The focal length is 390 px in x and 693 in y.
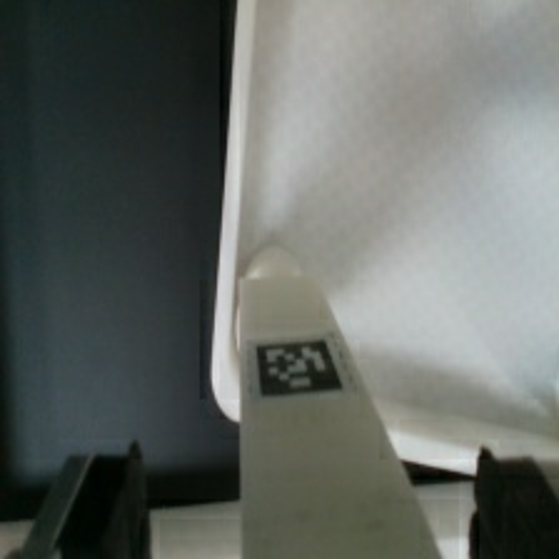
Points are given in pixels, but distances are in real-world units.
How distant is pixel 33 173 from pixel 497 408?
23.8cm

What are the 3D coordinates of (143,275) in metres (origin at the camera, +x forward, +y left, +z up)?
(0.191, 0.068, 0.000)

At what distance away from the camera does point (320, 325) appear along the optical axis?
0.121 metres

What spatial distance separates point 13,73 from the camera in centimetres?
17.9

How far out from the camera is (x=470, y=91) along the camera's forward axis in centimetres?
18.9

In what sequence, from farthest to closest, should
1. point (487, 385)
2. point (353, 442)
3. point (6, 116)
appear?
point (487, 385), point (6, 116), point (353, 442)

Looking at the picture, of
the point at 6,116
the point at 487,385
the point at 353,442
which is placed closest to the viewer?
the point at 353,442

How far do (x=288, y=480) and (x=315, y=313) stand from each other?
0.056m

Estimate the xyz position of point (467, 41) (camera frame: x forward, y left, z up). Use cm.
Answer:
(18.7, -8.7, 6.2)

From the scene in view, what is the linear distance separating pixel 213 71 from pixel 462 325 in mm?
142

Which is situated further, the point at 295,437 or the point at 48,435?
the point at 48,435

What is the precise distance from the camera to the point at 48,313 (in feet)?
0.624

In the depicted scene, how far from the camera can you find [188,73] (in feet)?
0.599

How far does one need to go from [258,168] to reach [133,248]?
0.209ft

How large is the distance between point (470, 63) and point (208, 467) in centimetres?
17.0

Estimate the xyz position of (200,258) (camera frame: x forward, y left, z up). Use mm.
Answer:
(191, 40, 5)

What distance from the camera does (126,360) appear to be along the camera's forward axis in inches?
7.66

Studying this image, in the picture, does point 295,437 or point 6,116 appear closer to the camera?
point 295,437

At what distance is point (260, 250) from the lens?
191 millimetres

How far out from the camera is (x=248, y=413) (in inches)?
3.51

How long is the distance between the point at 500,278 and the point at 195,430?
15.9cm

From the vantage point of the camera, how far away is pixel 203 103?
184 millimetres

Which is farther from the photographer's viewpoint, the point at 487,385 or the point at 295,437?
the point at 487,385
